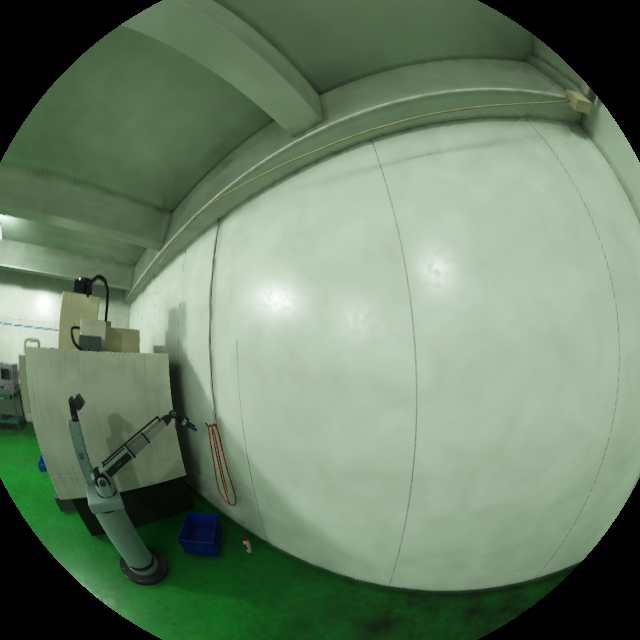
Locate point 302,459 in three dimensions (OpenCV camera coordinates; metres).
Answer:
(-0.103, 0.818, 1.075)

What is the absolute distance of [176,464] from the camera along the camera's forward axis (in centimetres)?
149.3

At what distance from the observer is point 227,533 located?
1.235 m

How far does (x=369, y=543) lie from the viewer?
77.4cm

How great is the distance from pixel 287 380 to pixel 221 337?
2.361 feet

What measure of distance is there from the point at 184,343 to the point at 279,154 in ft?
6.379

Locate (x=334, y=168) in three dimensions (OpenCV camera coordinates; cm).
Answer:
(9.3, -97.3, 114.1)

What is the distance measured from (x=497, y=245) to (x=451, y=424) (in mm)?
794

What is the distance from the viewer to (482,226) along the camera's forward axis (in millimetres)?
702

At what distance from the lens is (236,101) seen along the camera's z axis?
0.973 meters

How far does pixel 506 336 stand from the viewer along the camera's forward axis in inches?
25.02

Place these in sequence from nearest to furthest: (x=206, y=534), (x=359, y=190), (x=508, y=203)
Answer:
(x=508, y=203), (x=359, y=190), (x=206, y=534)

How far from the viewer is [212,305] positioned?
1.658 m

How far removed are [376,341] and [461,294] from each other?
43.0cm

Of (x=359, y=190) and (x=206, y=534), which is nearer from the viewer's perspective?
(x=359, y=190)

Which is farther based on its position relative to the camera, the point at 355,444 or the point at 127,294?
the point at 127,294

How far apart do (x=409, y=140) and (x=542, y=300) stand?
3.662 feet

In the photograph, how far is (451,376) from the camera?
747 millimetres

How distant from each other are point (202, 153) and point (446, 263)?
2301mm

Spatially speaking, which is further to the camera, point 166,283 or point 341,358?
point 166,283

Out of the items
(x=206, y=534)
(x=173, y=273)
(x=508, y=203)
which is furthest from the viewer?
(x=173, y=273)

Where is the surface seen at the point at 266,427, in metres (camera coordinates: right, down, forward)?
(-0.344, 0.690, 1.234)

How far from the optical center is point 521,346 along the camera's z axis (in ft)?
1.947
